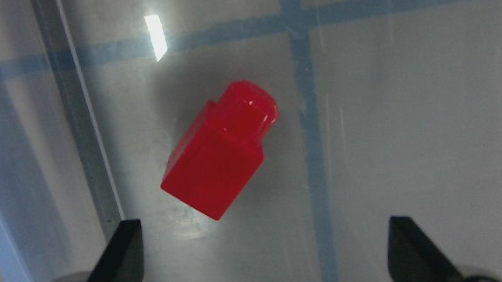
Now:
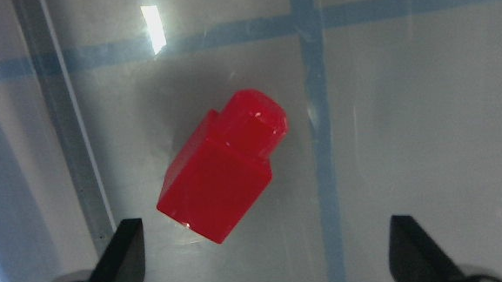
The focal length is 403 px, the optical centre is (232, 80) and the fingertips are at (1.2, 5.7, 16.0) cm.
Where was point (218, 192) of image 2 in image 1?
[215, 172]
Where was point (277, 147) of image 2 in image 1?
[268, 132]
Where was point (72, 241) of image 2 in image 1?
[83, 224]
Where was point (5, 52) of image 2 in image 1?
[24, 49]
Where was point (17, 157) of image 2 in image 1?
[34, 145]
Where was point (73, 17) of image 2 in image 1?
[86, 18]
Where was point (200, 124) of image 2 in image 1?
[199, 113]
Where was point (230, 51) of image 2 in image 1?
[226, 48]
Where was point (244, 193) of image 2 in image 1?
[238, 173]
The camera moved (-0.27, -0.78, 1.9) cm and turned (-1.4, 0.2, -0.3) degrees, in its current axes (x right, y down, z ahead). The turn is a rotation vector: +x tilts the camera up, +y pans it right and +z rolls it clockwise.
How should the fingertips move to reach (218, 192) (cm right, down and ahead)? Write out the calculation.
Match in image 1: (215, 172)
Lens distortion: small
With the camera's turn undone = (215, 172) rotated by (1.4, -0.2, 0.3) degrees = (213, 162)
Parallax in y = 162 - 192 = -30 px
Pixels from centre = 162 - 80 = 82 px
Depth = (focal length · move down - pixels from centre · move ahead) / parallax = (403 · (-0.78) - 82 · 1.9) / (-30) = (-314.34 - 155.8) / (-30) = -470.14 / (-30) = 15.7 cm
Right of the camera = (x - centre x) · depth / focal length = (218 - 232) · 15.7 / 403 = -0.5 cm
Down from the camera = (y - centre y) · depth / focal length = (192 - 80) · 15.7 / 403 = 4.4 cm
Offset = (right, down, depth) - fingertips = (-0.5, 4.4, 15.7) - (1.2, 5.7, 16.0) = (-1.7, -1.3, -0.3) cm
Is that point where the fingertips would close? maybe
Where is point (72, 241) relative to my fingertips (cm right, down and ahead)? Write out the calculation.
Match in image 1: (83, 224)
Lens distortion: small
With the camera's turn undone = (83, 224) rotated by (1.4, -0.2, 0.3) degrees = (82, 212)
Parallax in y = 212 - 241 = -29 px
Pixels from centre = 212 - 80 = 132 px
Depth = (focal length · move down - pixels from centre · move ahead) / parallax = (403 · (-0.78) - 132 · 1.9) / (-29) = (-314.34 - 250.8) / (-29) = -565.14 / (-29) = 19.5 cm
Right of the camera = (x - centre x) · depth / focal length = (72 - 232) · 19.5 / 403 = -7.7 cm
Down from the camera = (y - centre y) · depth / focal length = (241 - 80) · 19.5 / 403 = 7.8 cm
Offset = (right, down, depth) - fingertips = (-7.7, 7.8, 19.5) - (1.2, 5.7, 16.0) = (-8.9, 2.1, 3.5) cm
Is that point where the fingertips would close? no
